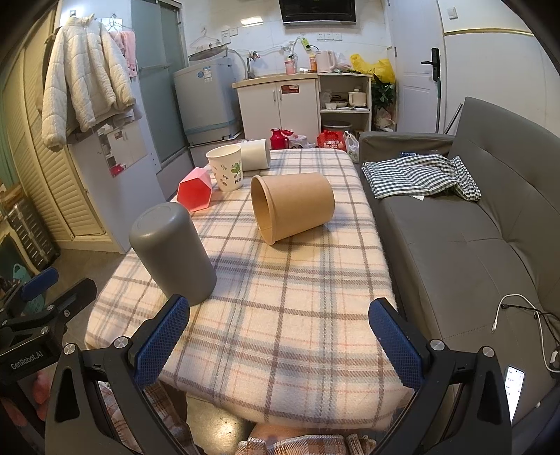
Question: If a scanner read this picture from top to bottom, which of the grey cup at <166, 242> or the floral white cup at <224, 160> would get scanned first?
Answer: the floral white cup

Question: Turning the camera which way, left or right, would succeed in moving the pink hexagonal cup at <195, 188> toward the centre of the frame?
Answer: left

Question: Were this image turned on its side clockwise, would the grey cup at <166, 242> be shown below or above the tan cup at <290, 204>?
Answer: above

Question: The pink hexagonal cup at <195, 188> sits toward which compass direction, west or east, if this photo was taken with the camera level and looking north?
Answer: west

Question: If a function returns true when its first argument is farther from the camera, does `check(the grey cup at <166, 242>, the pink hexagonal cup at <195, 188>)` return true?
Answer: no

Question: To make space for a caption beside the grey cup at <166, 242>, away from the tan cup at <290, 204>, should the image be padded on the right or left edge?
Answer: left

